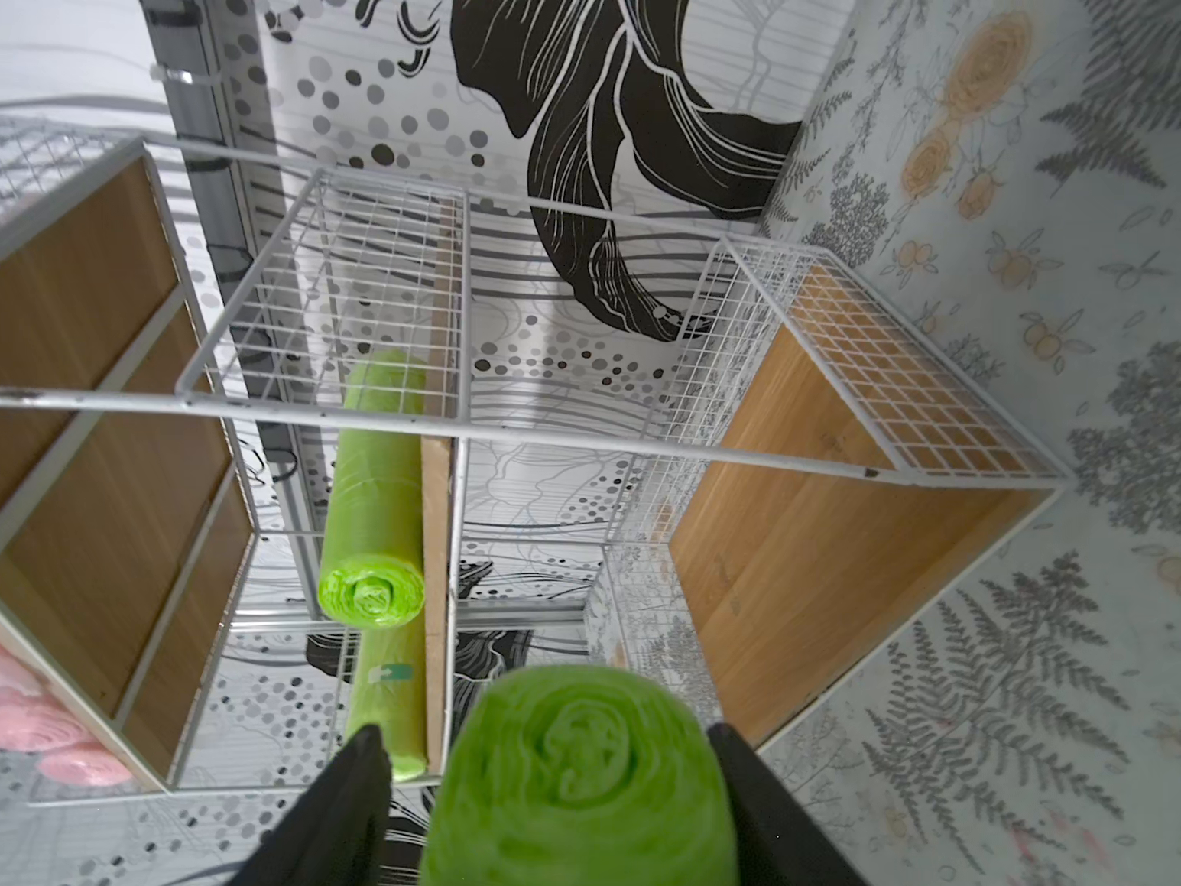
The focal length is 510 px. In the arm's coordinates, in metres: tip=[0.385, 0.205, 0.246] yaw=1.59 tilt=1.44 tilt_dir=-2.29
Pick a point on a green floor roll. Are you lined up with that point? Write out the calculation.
Green floor roll: pixel (584, 823)
Going straight down, the gripper lands: right of the picture
Error right in the picture ≈ 0.026 m, ignoring height (the point only appears left of the landing spot because of the viewpoint)
Error up in the picture ≈ -0.002 m
Picture right, in the arm's axes = (cos(yaw), sin(yaw)) = (cos(1.59), sin(1.59)) = (-0.019, 1.000)
Picture up, in the arm's axes = (-sin(yaw), cos(yaw)) = (-1.000, -0.019)
Move = error right · picture right + error up · picture up = 0.026 · (-0.019, 1.000) + (-0.002) · (-1.000, -0.019) = (0.002, 0.026) m
New position = tip + move = (0.385, 0.205) + (0.002, 0.026) = (0.387, 0.231) m
Distance to move = √(0.002² + 0.026²) = 0.026 m
Lined up (within 0.02 m)? 0.026 ≥ 0.02, so no
